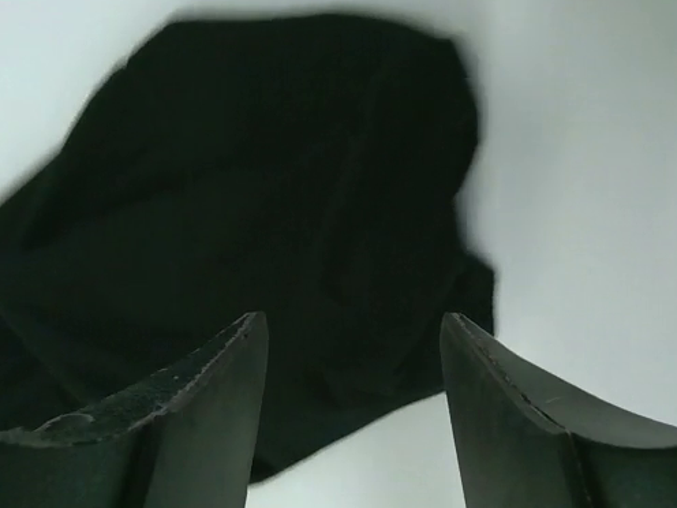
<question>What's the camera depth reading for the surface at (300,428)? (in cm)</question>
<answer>Looks like 30.2 cm.</answer>
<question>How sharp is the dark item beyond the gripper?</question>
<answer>Blurry and out of focus</answer>
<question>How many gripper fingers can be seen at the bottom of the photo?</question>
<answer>Two gripper fingers</answer>
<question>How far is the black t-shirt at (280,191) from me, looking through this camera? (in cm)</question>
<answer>Estimated at 28.1 cm.</answer>
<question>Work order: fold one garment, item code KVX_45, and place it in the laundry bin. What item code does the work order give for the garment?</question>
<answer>The work order gives the item code KVX_45.</answer>
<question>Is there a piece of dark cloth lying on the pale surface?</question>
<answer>Yes, a dark cloth is lying on the pale surface.</answer>
